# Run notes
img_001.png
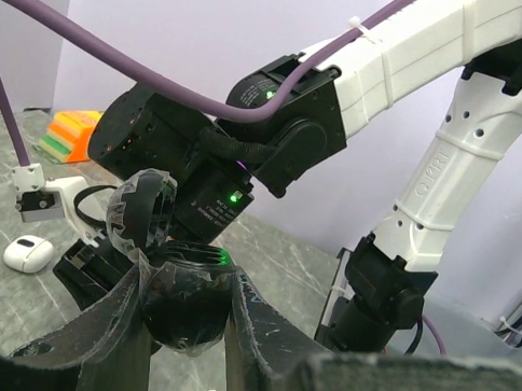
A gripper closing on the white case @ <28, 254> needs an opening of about 1.9 inches.
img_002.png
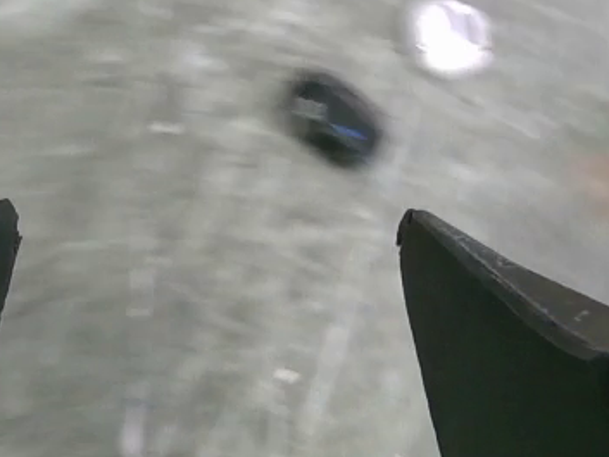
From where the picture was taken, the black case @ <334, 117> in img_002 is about 13.6 inches away.
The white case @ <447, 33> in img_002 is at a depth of 15.9 inches.
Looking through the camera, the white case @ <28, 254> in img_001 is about 18.2 inches away.
